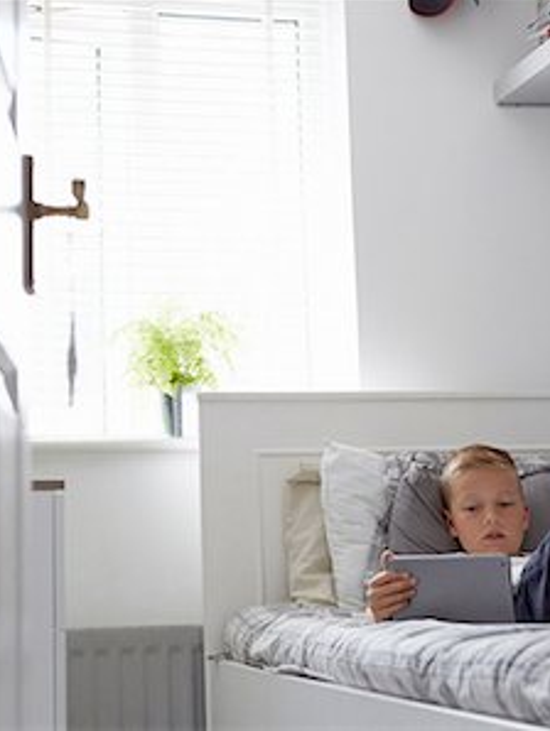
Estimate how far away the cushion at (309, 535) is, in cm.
289.6
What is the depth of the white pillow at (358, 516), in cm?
278.5
